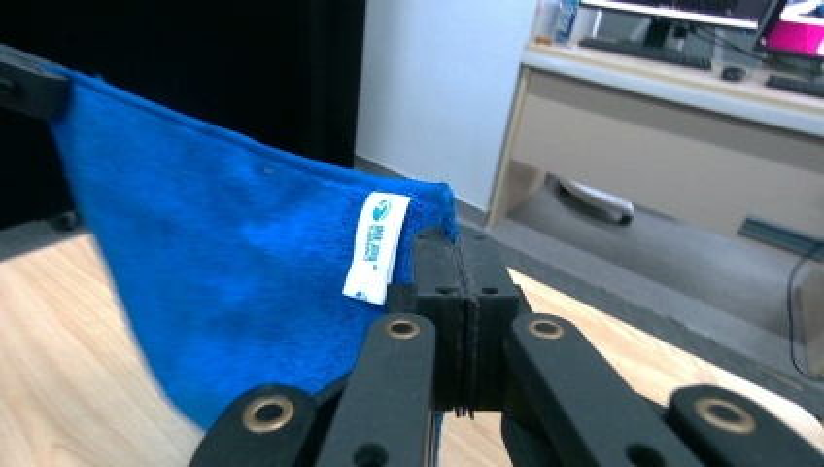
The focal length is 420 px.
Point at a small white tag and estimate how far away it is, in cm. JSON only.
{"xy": [381, 213], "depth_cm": 13.7}
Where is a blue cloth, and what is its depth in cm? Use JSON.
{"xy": [222, 216], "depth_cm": 17.7}
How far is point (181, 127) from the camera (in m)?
0.183
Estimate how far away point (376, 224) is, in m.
0.137
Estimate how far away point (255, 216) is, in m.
0.170
